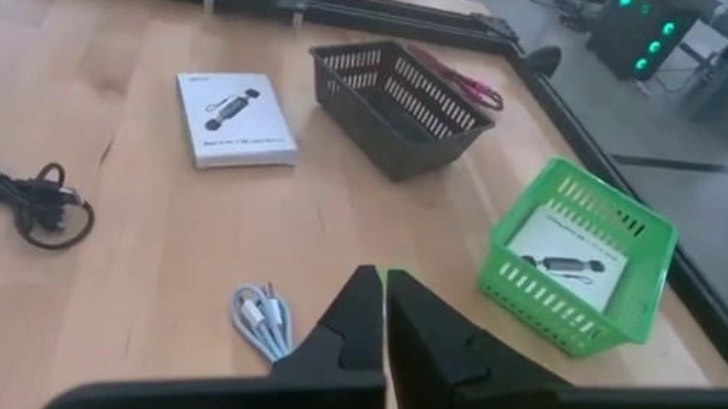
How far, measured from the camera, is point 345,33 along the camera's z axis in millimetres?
614

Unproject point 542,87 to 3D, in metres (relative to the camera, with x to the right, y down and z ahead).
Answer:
(0.234, -0.152, 0.627)

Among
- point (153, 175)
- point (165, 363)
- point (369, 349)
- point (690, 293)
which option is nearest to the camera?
point (369, 349)

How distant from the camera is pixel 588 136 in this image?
55.4cm

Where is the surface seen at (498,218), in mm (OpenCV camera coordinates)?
(122, 13, 431)

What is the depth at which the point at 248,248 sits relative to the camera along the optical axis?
0.33 meters

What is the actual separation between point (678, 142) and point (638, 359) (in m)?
3.03

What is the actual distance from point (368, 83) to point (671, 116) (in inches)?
130.25

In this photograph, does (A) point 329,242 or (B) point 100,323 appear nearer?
(B) point 100,323

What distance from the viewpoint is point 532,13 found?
388.7cm

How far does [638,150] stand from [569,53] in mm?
1157

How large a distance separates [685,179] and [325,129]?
2.73 meters

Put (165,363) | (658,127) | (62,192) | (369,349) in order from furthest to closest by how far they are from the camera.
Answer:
(658,127) > (62,192) > (165,363) > (369,349)

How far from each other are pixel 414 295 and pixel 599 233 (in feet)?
1.26

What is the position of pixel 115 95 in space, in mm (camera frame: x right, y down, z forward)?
(-219, -96, 403)

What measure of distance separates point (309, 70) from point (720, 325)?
17.88 inches

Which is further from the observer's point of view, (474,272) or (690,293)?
(690,293)

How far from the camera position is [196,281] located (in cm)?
29.7

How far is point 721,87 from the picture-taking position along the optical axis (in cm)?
307.3

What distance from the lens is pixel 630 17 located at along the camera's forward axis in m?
3.38

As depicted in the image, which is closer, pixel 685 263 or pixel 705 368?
pixel 705 368

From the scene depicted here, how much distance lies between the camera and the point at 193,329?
10.72 inches

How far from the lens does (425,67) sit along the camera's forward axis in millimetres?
481
